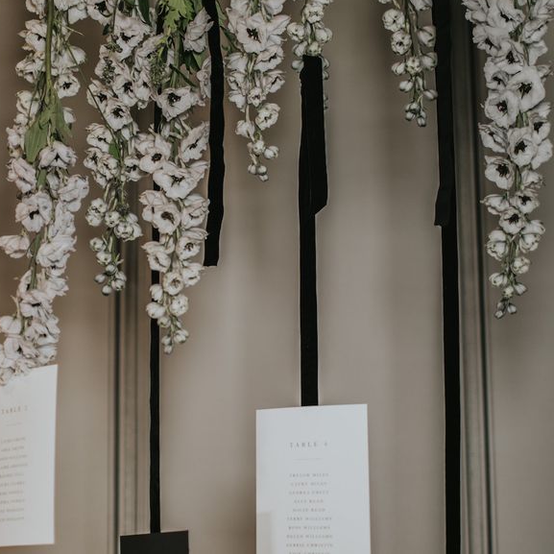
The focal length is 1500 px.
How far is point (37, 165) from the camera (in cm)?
127.8
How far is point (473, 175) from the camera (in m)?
1.41
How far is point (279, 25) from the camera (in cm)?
128.8
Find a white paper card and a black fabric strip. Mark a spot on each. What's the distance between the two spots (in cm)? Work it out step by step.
White paper card: pixel (17, 461), depth ≈ 127.0 cm
Black fabric strip: pixel (156, 399), depth ≈ 132.0 cm
Offset in the image plane ≈ 12.5 cm
Depth offset = 132.0 - 127.0 = 5.0 cm
Straight-line distance = √(offset in the image plane² + depth offset²) = √(12.5² + 5.0²) = 13.5 cm
